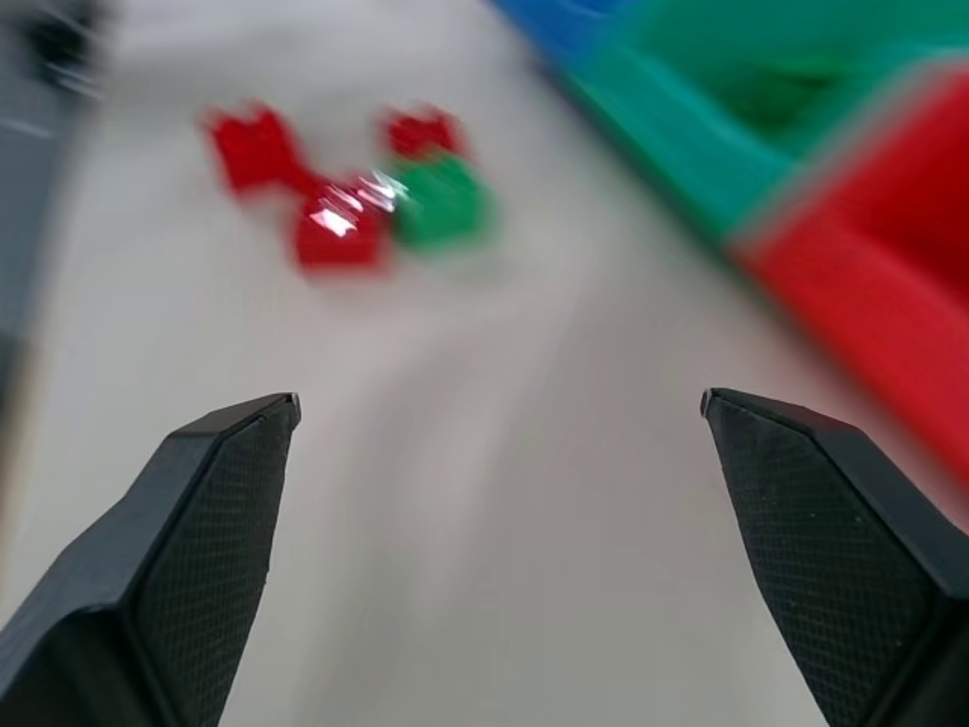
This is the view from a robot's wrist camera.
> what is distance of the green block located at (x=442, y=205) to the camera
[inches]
Approximately 8.7 in
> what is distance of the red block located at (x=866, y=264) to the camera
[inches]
Approximately 6.6 in
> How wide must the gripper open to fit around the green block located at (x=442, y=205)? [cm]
Approximately 3.5 cm
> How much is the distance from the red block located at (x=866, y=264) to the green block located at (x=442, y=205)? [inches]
Approximately 5.4 in
